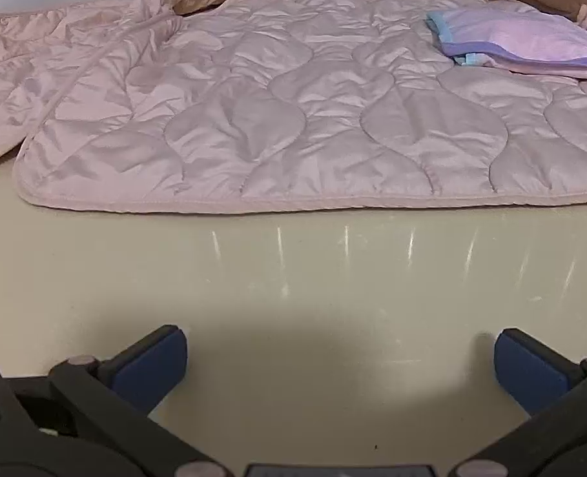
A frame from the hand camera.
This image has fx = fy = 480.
Operator: depth from camera for pixel (128, 374)
Tell me briefly.
Robot: 10.9 centimetres.
Operator: So how far away from us is pixel (30, 151) in this picture? Answer in a sentence.
Robot: The depth is 26.2 centimetres.
Operator: What's the length of the vector from pixel (342, 208) to pixel (90, 192)? Tell me briefly.
Robot: Around 12.8 centimetres.
Operator: I need the actual distance from pixel (525, 233) to pixel (128, 374), not the on-screen one. Answer in a sentence.
Robot: It's about 17.3 centimetres.
Operator: Compute the norm of the vector from pixel (240, 37) to pixel (30, 151). Tell me briefly.
Robot: Roughly 21.8 centimetres in a straight line.
